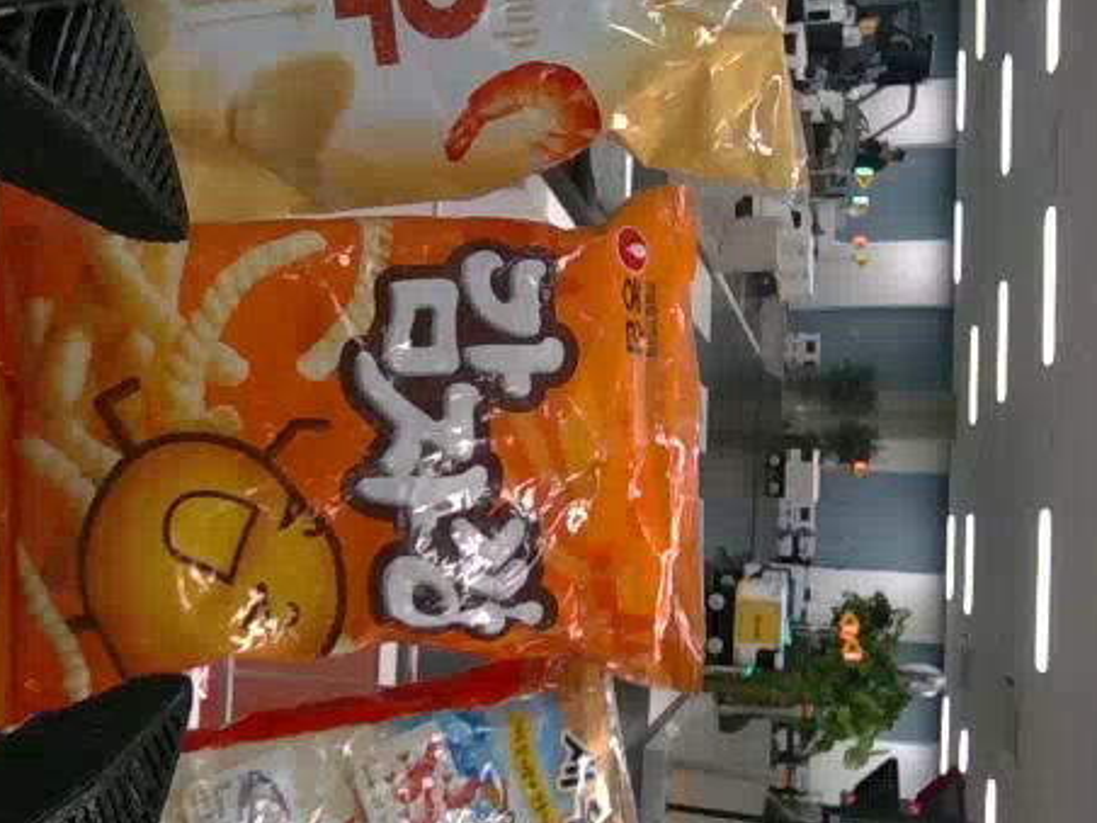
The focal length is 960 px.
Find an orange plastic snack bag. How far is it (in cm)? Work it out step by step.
Position in the image: (292, 440)
Edge pixels: (339, 648), (341, 218)
Size in pixels = √((341 − 339)² + (648 − 218)²) = 430 px
Real size ≈ 13.1 cm
Depth = focal length × real size ÷ size in pixels = 960 × 13.1 ÷ 430 = 29.2 cm
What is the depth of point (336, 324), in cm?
28.5
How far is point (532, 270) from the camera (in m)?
0.29
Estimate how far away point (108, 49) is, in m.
0.13
